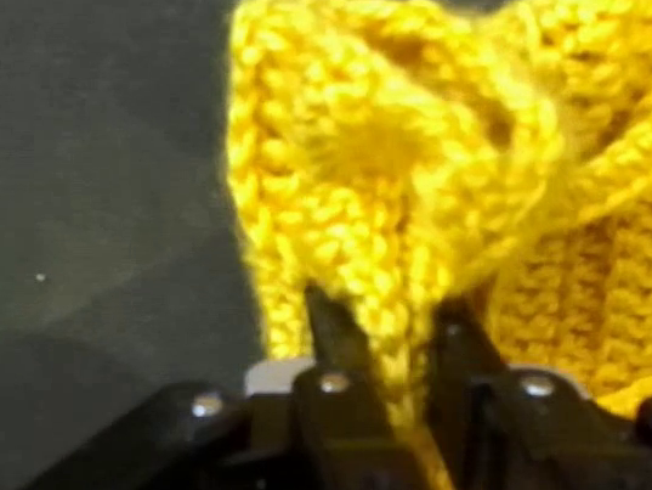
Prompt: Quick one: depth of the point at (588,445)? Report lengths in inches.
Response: 4.4 inches

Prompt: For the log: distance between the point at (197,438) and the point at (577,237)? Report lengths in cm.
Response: 10.6 centimeters

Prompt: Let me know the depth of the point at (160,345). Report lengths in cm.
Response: 21.8 centimeters

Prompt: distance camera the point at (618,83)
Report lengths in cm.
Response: 17.1 centimeters

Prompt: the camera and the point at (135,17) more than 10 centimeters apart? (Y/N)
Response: Y

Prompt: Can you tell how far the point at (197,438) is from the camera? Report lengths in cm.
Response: 11.1 centimeters

